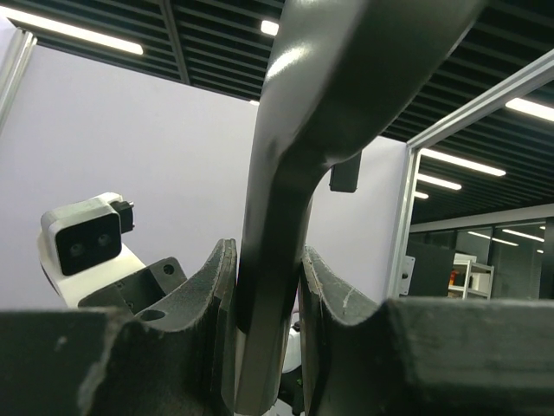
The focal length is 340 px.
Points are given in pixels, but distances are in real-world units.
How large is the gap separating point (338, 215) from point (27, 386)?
907 millimetres

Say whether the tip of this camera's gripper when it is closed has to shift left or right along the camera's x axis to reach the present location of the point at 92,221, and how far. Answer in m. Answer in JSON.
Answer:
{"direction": "left", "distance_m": 0.115}

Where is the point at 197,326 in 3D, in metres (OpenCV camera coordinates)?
(-0.015, 0.022, 0.065)

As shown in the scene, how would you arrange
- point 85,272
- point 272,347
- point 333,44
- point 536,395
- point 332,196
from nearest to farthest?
point 536,395 < point 333,44 < point 272,347 < point 85,272 < point 332,196

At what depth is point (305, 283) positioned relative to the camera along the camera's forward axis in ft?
0.35

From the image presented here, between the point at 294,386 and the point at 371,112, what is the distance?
0.49 meters

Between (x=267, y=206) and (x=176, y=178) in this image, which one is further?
(x=176, y=178)

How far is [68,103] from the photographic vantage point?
811mm

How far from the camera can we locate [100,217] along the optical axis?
219mm

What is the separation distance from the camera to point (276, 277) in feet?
0.35

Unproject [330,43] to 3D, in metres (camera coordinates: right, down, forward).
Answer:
(0.010, -0.032, 0.065)

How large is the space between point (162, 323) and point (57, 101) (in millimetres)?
940

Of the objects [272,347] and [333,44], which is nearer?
[333,44]

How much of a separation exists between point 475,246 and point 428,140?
3.39 metres

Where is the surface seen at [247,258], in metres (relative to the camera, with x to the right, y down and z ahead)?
(-0.010, 0.016, 0.109)

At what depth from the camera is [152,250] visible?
79.5cm

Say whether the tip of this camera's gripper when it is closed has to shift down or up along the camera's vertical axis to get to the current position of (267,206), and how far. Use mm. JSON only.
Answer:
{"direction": "up", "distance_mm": 19}

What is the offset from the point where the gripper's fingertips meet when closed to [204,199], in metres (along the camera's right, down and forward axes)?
(-0.175, -0.043, 0.682)

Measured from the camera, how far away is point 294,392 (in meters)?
0.48

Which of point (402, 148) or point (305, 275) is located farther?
point (402, 148)

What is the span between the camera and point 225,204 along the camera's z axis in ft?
2.75

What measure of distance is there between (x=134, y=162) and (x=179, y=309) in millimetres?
817

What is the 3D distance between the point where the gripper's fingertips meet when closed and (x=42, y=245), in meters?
0.16

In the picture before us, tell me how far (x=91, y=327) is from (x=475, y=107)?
94.7 cm

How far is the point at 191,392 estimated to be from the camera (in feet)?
0.21

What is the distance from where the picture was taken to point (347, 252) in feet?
2.98

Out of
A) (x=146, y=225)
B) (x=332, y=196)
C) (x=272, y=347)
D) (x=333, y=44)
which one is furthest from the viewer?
(x=332, y=196)
